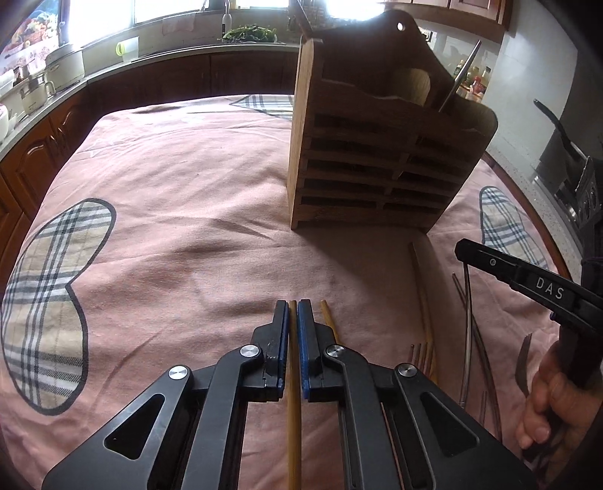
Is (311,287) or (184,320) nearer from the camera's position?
(184,320)

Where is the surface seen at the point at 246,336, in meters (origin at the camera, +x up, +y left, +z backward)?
(-0.052, 0.026, -0.128)

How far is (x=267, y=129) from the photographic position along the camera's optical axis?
27.8cm

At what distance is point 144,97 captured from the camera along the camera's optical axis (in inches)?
32.37

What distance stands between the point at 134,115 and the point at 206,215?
0.322 metres

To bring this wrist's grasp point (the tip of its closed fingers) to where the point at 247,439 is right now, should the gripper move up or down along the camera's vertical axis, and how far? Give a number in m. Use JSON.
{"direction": "down", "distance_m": 0.068}

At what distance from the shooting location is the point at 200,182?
7.94 inches

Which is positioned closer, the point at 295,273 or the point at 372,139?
the point at 372,139

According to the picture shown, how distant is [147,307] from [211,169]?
14.7 centimetres

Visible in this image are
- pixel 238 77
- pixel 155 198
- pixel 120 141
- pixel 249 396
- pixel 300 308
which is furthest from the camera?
pixel 238 77

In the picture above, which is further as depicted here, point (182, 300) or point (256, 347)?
point (182, 300)

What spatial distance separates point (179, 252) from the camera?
154 mm

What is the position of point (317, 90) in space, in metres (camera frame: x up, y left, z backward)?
(0.080, -0.014, -0.098)

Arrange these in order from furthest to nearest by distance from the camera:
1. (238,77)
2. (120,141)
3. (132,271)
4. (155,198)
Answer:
(238,77), (120,141), (155,198), (132,271)

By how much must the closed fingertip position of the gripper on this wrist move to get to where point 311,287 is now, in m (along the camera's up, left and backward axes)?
(0.008, -0.014, -0.023)

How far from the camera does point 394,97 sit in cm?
10.0

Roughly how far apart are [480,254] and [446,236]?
0.075 metres

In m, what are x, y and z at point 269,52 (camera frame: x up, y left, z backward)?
(0.909, 0.096, -0.802)

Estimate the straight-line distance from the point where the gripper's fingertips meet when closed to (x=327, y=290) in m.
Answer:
0.035

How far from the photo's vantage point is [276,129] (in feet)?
0.915

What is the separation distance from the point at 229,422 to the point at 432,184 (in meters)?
0.192

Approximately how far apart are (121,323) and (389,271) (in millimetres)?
195

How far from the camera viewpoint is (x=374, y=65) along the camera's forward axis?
124 mm

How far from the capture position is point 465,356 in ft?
0.419

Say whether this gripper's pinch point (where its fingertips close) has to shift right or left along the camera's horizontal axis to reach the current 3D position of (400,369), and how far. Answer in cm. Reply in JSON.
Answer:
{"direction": "right", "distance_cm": 3.6}

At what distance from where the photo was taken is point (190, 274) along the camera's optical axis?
146 mm

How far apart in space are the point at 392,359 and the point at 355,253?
0.279ft
